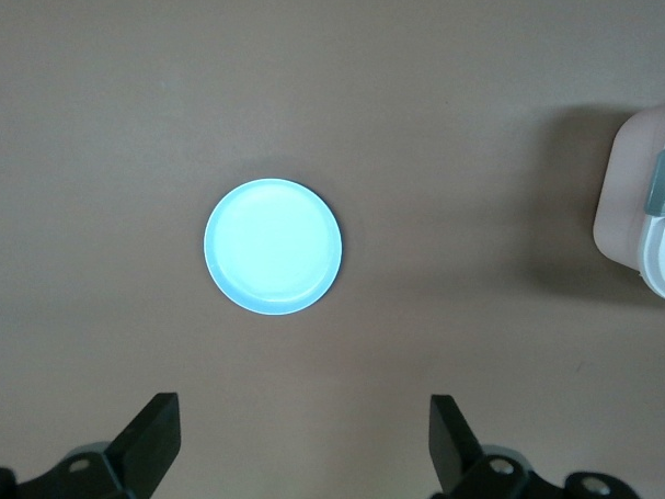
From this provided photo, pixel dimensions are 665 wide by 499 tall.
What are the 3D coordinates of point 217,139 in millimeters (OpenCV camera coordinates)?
(-153, -146, 568)

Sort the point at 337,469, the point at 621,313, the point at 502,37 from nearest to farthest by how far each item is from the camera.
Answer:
the point at 502,37, the point at 621,313, the point at 337,469

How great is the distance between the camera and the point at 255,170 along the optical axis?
0.57 metres

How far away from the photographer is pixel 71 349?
0.63 metres

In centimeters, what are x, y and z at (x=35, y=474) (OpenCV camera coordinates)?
(-47.7, 36.1, 66.8)

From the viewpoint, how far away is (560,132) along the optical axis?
554 mm

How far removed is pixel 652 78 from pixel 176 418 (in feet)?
2.18

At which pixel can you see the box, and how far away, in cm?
(634, 210), 46.8 cm

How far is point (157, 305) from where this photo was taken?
612 mm

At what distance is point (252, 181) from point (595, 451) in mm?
648

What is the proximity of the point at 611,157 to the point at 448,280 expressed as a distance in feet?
0.84

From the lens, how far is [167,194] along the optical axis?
583mm

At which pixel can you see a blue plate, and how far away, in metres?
(274, 246), 0.587 metres

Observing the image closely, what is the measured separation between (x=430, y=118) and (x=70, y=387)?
2.154ft

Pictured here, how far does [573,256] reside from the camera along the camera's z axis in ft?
1.91

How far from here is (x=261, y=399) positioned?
2.079 ft

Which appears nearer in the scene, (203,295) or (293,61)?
(293,61)

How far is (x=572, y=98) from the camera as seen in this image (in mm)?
546

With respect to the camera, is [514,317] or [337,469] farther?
[337,469]
